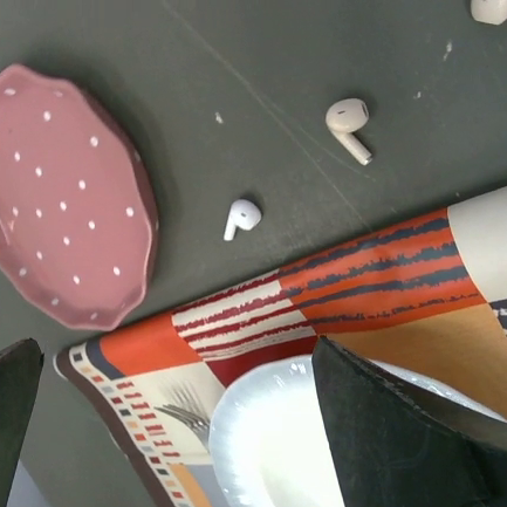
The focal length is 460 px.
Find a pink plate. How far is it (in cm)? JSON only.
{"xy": [62, 201], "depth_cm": 34.3}
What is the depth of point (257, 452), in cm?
30.9
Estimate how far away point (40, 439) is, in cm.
56.8
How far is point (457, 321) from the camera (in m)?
0.219
